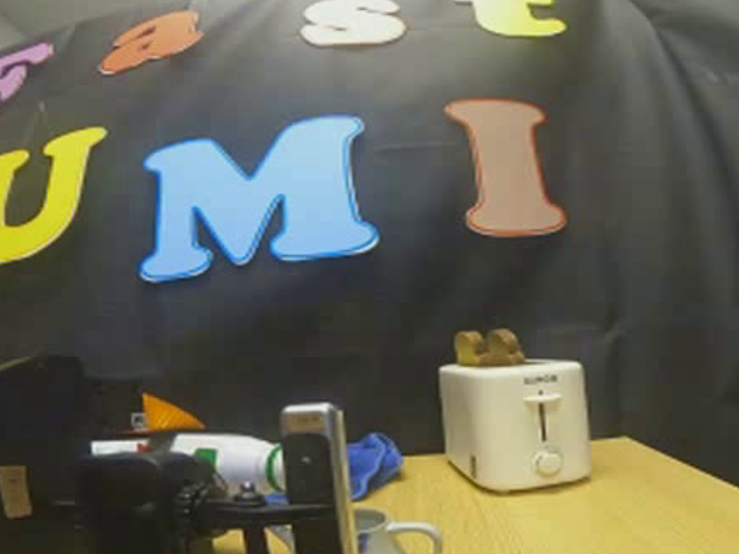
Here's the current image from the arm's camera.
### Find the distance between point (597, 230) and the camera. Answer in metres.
It's 0.779 m away.

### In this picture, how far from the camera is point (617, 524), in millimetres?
The camera is 354 mm from point (617, 524).

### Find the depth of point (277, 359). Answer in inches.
Maybe 29.5 in.

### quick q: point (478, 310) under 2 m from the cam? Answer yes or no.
yes

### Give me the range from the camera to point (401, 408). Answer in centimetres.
The depth is 73.9 cm.

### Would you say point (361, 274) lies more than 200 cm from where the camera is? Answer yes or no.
no

